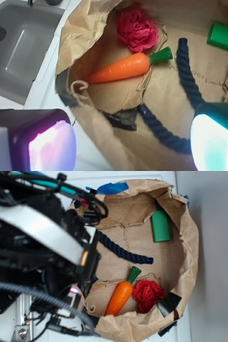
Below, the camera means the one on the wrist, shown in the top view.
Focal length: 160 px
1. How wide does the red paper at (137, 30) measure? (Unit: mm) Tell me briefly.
The red paper at (137, 30) measures 53 mm across.
